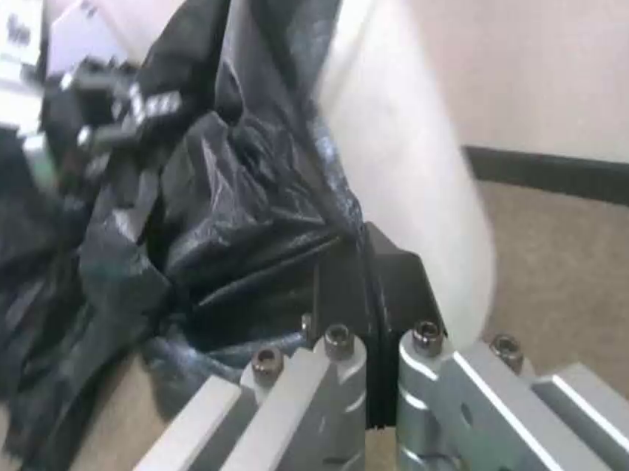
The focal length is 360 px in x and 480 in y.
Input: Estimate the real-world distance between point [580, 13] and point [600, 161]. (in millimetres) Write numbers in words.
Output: one hundred seventy-nine millimetres
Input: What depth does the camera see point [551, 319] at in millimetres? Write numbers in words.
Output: four hundred seventy-four millimetres
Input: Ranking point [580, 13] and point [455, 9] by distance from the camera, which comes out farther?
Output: point [455, 9]
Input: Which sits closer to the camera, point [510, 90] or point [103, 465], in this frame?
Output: point [510, 90]
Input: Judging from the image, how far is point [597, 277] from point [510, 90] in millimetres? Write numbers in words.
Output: two hundred thirty-two millimetres
